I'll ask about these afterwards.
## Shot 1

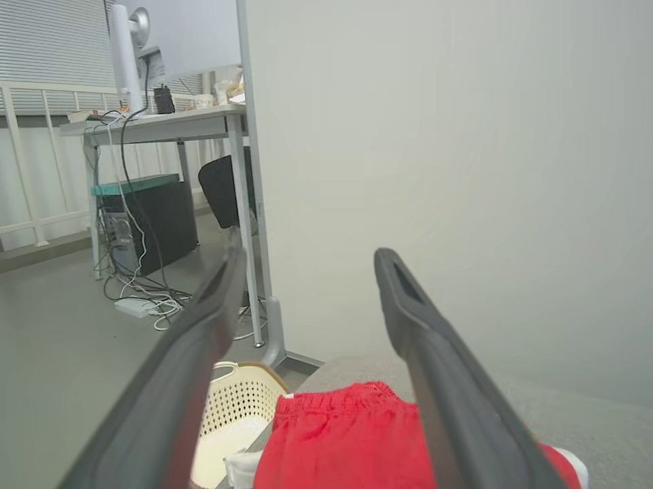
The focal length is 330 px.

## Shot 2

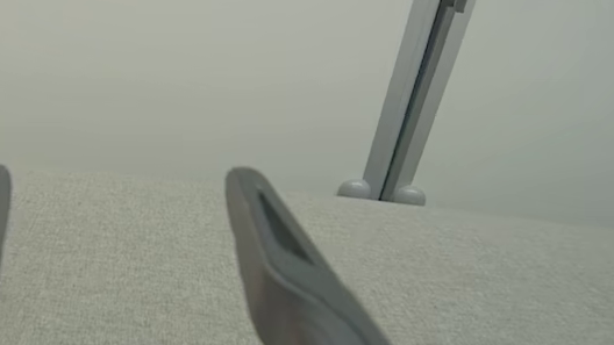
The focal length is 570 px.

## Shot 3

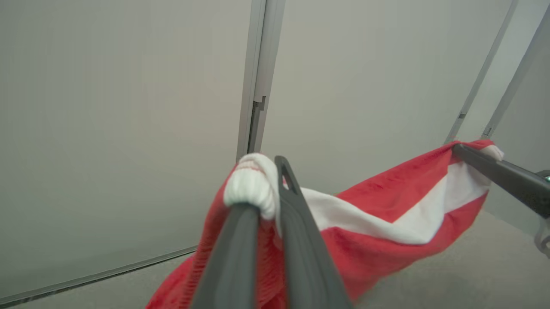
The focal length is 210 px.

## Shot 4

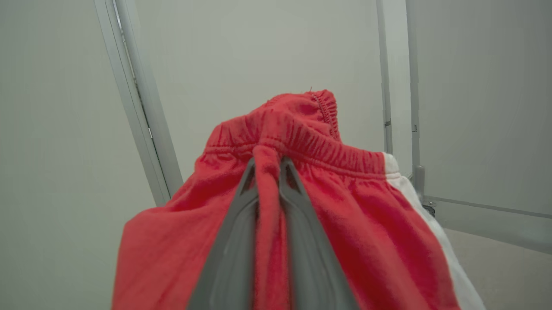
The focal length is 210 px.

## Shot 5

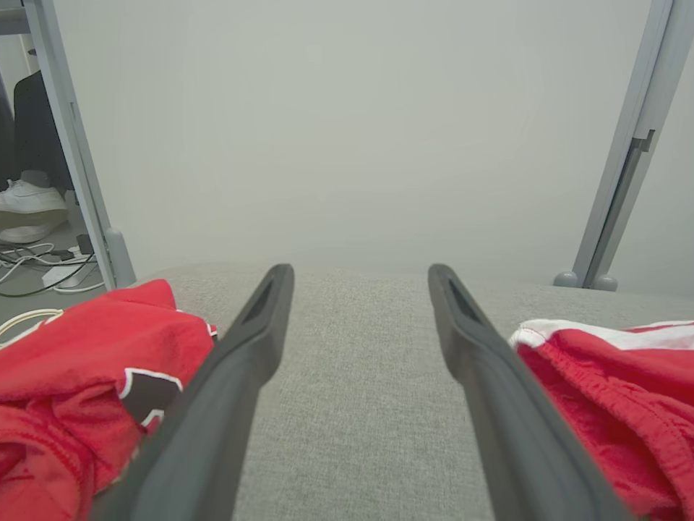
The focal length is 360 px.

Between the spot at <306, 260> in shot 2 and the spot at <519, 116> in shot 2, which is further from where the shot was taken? The spot at <519, 116> in shot 2.
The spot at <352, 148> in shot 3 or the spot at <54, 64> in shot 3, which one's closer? The spot at <54, 64> in shot 3.
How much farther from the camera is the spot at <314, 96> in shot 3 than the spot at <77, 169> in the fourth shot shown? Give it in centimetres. 15.6 centimetres.
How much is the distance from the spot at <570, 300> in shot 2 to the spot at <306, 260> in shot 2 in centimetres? 35.5 centimetres.
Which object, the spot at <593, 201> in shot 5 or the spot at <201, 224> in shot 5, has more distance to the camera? The spot at <201, 224> in shot 5.
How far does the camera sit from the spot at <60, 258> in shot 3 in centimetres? 41.2 centimetres.
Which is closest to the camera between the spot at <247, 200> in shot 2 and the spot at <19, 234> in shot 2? The spot at <247, 200> in shot 2.
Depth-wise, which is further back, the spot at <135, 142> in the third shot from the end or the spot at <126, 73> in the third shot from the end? The spot at <135, 142> in the third shot from the end.
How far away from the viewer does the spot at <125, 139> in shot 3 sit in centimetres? 37.2 centimetres.
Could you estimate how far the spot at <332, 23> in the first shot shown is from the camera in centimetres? 63.8 centimetres.
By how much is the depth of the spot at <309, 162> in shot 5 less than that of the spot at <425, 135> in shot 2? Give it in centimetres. 13.9 centimetres.
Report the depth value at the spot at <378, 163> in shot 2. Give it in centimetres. 79.0 centimetres.
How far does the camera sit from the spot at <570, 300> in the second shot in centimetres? 40.2 centimetres.
